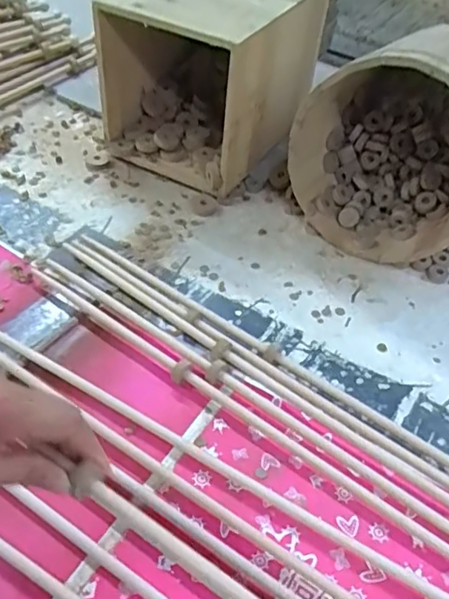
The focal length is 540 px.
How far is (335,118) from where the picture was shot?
722 millimetres

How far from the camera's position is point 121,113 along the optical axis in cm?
77.6

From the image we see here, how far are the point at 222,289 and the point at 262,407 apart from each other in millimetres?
165

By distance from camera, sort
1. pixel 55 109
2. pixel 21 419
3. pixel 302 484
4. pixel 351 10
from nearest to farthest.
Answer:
pixel 21 419, pixel 302 484, pixel 55 109, pixel 351 10

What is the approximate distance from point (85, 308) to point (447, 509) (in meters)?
0.416

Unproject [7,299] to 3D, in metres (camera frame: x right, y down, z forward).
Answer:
(-0.242, 0.000, 0.596)

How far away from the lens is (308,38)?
0.759 m

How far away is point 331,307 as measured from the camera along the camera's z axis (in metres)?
0.629

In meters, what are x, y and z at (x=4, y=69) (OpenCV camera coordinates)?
(-0.354, -0.368, 0.893)

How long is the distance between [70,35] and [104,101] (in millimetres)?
297

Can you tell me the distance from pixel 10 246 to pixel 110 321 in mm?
175

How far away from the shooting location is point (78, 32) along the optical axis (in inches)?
38.20

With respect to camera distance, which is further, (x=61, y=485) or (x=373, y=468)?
(x=373, y=468)

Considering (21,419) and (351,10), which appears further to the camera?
(351,10)

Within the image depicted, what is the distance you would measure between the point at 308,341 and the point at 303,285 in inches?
3.36

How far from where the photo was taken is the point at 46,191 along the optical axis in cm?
74.0

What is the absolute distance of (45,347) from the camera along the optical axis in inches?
22.09

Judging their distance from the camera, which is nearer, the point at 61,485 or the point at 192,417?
the point at 61,485

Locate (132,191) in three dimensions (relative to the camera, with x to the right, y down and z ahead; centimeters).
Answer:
(-12.7, -14.8, 75.7)

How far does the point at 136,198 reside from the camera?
74.8 cm

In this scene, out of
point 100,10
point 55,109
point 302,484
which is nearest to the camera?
point 302,484

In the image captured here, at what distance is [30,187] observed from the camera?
745 mm

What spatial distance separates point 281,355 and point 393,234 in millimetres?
249
